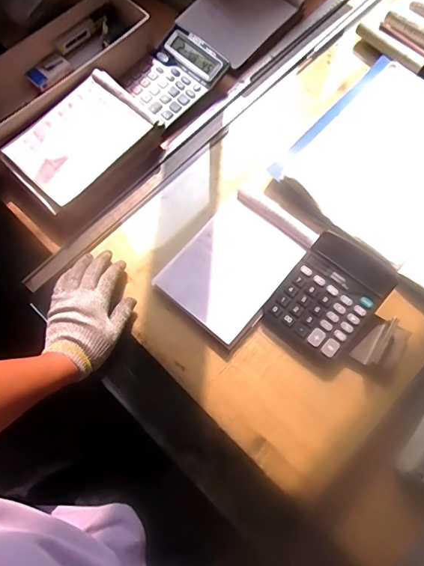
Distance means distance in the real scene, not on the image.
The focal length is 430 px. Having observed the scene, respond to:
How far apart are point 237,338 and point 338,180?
0.955 ft

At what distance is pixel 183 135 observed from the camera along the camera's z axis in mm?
724

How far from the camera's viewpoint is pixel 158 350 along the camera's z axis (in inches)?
23.06

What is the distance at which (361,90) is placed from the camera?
0.72m

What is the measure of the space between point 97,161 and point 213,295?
280mm

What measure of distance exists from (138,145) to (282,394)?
0.44 meters

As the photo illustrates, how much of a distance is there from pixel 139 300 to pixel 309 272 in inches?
9.60

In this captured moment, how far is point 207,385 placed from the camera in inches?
22.30

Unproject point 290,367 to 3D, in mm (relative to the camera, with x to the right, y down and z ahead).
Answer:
(104, 114, 567)

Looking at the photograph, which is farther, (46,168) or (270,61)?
(270,61)

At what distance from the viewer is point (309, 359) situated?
569 millimetres

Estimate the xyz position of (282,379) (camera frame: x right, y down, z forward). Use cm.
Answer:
(9.3, 12.8, 56.4)

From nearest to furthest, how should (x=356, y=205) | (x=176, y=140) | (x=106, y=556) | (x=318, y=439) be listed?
(x=106, y=556) → (x=318, y=439) → (x=356, y=205) → (x=176, y=140)

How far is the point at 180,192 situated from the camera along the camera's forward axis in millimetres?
684

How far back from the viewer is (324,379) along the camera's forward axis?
0.56 meters

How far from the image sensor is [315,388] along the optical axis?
1.831 ft

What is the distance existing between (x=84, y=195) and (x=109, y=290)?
0.18 meters

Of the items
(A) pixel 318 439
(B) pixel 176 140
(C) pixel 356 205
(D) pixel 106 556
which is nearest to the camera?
(D) pixel 106 556

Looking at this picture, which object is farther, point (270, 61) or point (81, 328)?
point (270, 61)

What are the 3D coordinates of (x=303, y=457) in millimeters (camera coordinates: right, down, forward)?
(114, 219, 531)

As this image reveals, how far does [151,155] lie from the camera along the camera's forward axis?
28.47 inches

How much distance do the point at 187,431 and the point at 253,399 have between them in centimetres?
9.5
